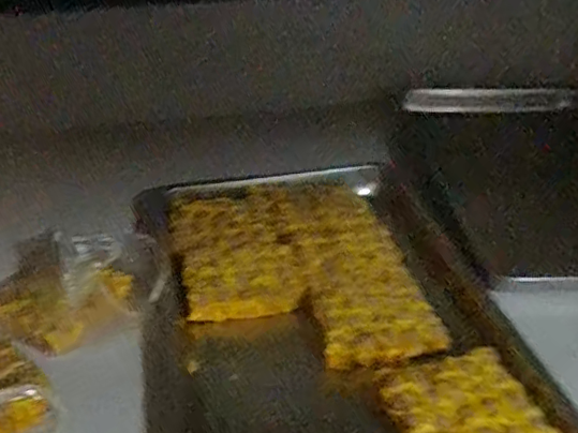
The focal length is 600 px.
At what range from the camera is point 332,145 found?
1.119 meters

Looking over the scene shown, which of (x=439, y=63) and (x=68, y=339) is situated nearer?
(x=68, y=339)

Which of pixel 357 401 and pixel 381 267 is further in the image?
pixel 381 267

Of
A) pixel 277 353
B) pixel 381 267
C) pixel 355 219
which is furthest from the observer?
pixel 355 219

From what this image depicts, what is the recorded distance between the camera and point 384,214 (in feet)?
2.905

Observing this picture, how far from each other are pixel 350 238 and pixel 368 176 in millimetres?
153

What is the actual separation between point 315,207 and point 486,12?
0.500 m

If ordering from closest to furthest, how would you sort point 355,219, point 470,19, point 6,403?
point 6,403 < point 355,219 < point 470,19

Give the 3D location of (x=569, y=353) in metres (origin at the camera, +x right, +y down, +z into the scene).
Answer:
(0.370, 0.180, 0.809)

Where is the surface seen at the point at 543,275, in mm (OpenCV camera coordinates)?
(332, 78, 800)

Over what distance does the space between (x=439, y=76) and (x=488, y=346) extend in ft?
1.985

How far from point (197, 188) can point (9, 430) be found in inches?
17.36

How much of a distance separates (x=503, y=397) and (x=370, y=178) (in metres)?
0.417

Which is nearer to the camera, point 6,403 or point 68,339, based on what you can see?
point 6,403

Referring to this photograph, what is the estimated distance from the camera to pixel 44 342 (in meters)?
0.692

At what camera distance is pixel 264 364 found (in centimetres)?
68.1

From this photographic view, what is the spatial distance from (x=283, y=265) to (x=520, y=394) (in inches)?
12.41

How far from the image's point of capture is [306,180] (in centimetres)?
94.7

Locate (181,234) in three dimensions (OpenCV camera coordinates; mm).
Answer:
(-148, 25, 821)

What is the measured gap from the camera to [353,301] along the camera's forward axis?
738 millimetres

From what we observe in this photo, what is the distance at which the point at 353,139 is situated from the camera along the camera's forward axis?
44.01 inches

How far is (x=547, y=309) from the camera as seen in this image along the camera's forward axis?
0.805m

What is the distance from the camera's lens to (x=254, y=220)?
848mm
